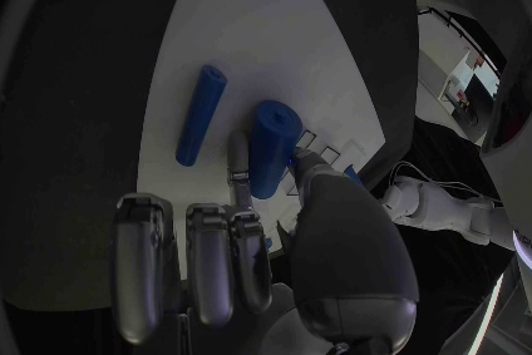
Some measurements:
### What length does the thinner blue rod have? I need it in centimetres. Format: JSON
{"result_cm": 5.0}

### Quick one: depth of the thinner blue rod? I need it in centimetres. Format: JSON
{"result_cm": 8.0}

